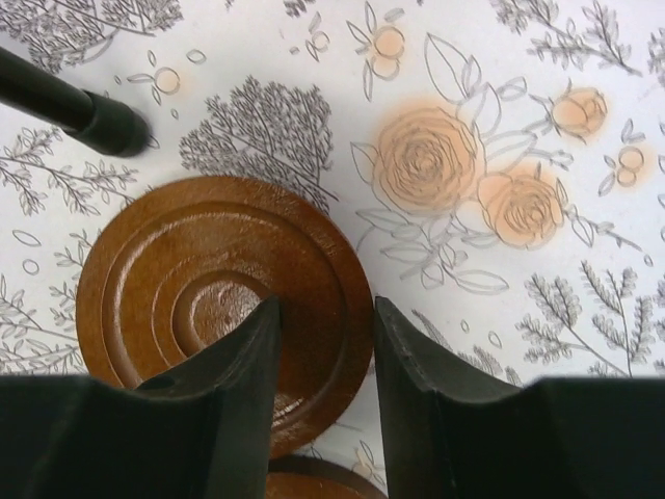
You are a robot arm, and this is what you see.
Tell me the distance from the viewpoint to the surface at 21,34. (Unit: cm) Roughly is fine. 15 centimetres.
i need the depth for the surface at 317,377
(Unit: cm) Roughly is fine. 15 centimetres.
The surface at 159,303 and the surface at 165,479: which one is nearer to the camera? The surface at 165,479.
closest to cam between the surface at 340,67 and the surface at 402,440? The surface at 402,440.
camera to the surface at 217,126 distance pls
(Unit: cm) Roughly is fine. 15 centimetres.
